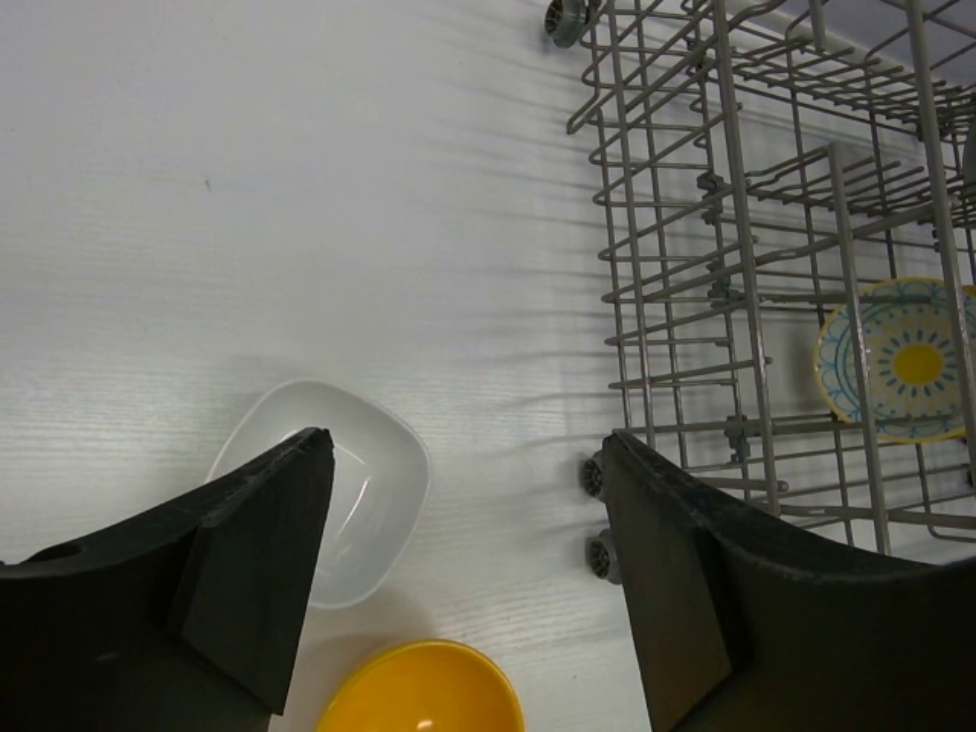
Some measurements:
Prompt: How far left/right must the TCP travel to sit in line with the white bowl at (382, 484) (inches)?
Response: left 2.2 in

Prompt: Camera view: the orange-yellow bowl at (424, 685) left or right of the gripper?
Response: left

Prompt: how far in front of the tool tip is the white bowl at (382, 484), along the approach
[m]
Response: 0.083 m

